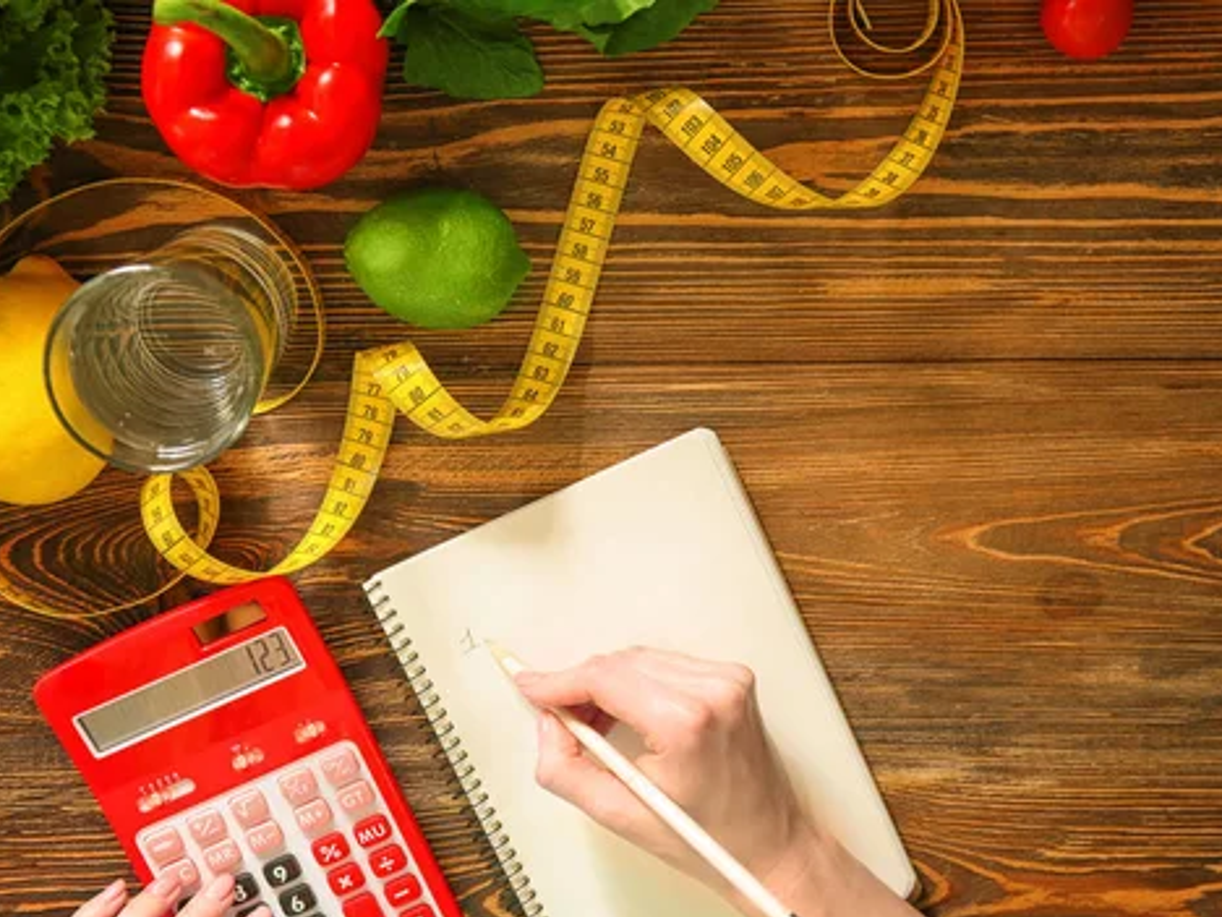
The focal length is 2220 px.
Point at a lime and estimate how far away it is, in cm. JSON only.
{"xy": [437, 257], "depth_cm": 79.6}
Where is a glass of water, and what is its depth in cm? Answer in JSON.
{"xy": [171, 348], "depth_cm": 82.3}
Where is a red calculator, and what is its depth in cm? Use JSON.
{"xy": [254, 792], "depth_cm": 85.0}
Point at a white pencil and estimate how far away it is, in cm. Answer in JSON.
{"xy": [680, 821], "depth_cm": 79.3}
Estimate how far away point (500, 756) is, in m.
0.860
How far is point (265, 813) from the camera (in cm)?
85.1
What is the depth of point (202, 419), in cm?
81.0
